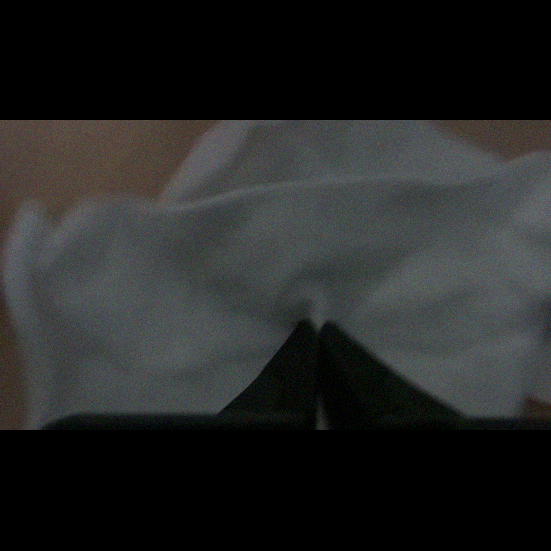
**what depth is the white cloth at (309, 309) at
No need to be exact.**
11 cm

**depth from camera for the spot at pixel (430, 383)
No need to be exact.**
11 cm

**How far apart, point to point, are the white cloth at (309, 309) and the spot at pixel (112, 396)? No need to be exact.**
7 cm

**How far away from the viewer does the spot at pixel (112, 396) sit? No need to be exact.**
11 cm

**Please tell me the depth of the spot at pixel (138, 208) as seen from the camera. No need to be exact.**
11 cm

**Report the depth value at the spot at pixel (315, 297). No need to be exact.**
11 cm

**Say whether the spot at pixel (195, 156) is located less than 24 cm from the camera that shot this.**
yes

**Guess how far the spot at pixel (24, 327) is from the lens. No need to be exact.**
11 cm

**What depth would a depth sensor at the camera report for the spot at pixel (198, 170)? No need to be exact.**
12 cm

